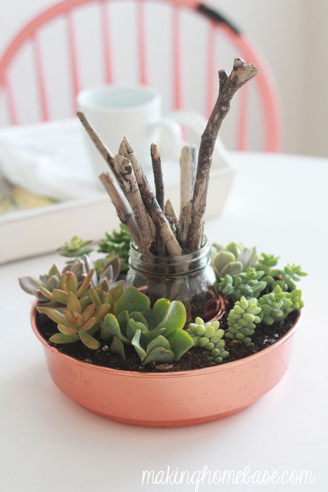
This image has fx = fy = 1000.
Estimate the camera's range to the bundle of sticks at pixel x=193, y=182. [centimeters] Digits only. 87.8
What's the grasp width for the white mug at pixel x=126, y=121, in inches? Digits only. 4.6
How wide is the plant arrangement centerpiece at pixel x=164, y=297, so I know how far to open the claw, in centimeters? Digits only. 23.1
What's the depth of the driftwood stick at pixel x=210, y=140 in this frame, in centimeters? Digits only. 78.0
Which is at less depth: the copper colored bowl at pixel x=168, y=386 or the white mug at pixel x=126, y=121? copper colored bowl
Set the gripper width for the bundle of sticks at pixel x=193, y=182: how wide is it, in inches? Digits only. 6.8
